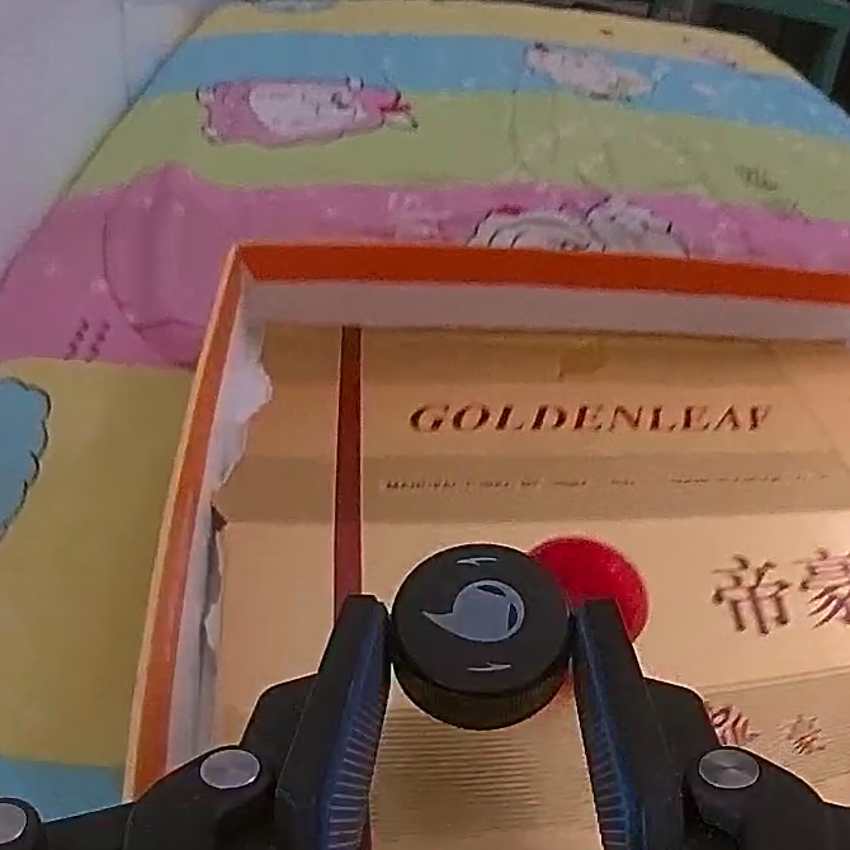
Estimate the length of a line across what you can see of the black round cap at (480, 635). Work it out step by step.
Real size ≈ 3.0 cm
Endpoints: (480, 544), (480, 728)
Size in the image = 728 − 544 = 184 px
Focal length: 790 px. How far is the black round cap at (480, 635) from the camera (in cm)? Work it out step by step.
Distance from the camera = focal length × real size / size in the image = 790 × 3.0 / 184 = 12.9 cm
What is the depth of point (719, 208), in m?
0.357
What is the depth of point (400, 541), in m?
0.184
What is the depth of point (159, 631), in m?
0.135
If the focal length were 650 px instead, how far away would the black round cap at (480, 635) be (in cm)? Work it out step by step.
Distance from the camera = focal length × real size / size in the image = 650 × 3.0 / 184 = 10.6 cm
